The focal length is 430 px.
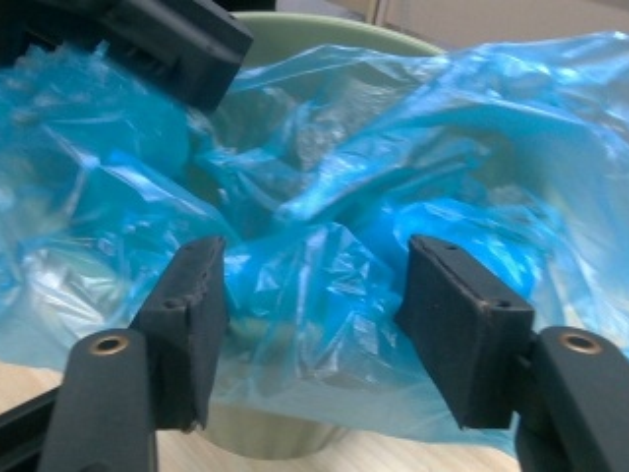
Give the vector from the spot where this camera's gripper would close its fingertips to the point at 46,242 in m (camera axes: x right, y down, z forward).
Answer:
(-0.077, -0.005, 0.006)

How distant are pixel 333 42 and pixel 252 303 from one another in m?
0.204

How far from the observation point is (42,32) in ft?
0.400

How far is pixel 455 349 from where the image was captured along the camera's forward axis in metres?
0.077

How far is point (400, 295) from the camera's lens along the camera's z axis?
10.3 cm

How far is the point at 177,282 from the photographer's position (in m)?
0.074

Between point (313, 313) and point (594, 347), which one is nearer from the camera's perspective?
point (594, 347)

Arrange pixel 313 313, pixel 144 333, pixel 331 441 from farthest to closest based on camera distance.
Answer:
pixel 331 441 > pixel 313 313 > pixel 144 333

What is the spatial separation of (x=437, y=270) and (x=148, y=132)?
116 mm

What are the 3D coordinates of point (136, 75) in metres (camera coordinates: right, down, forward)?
(-0.058, -0.052, 0.135)

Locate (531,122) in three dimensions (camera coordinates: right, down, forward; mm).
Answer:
(67, -35, 139)

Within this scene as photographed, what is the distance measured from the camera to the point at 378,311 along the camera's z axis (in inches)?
4.00

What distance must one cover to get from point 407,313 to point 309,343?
0.023 meters

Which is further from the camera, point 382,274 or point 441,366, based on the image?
point 382,274

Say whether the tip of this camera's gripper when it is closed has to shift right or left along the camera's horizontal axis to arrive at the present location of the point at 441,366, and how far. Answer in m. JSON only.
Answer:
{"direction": "right", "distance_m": 0.025}

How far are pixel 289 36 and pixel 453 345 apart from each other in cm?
22.9

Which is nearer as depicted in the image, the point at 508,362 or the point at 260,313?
the point at 508,362

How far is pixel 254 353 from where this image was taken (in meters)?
0.102

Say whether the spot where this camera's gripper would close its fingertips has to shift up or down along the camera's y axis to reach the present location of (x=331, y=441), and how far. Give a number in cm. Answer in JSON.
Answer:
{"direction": "down", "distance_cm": 12.7}

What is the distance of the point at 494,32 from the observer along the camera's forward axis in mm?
1406

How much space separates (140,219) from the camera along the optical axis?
128 millimetres

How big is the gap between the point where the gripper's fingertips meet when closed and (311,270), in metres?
0.012

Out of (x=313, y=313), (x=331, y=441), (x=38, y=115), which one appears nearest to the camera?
(x=313, y=313)

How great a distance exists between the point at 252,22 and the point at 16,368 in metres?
0.284

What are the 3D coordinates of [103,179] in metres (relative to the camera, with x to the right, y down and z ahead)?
(-0.065, -0.017, 0.126)

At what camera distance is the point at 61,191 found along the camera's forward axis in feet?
0.414

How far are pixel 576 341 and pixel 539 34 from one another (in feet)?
5.100
